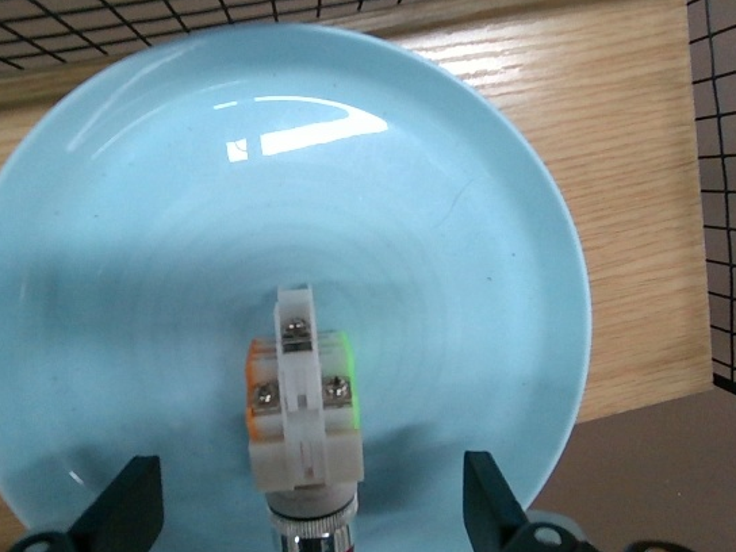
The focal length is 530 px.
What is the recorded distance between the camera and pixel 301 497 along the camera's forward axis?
145 mm

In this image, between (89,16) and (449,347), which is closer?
(89,16)

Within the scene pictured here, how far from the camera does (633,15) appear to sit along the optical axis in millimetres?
176

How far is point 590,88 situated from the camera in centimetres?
17.8

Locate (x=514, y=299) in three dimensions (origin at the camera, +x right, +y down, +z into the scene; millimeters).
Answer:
(50, 8, 180)

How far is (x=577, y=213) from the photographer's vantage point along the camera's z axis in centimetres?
18.4

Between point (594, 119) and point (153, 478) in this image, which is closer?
point (153, 478)

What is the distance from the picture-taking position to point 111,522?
0.118 meters

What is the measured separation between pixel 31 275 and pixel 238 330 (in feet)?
0.207

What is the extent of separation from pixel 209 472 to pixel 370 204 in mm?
105

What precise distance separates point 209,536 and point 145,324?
75 millimetres

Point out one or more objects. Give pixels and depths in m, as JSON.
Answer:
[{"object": "plate", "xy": [114, 250], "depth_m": 0.159}, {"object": "red button", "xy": [302, 426], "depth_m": 0.136}]

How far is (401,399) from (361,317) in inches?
1.31

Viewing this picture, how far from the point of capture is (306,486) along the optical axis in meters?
0.143

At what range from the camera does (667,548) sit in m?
0.100

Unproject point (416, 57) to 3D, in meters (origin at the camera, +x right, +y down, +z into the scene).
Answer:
(0.014, -0.063, 0.149)

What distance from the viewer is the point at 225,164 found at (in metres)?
0.159

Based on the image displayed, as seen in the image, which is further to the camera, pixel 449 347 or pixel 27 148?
pixel 449 347
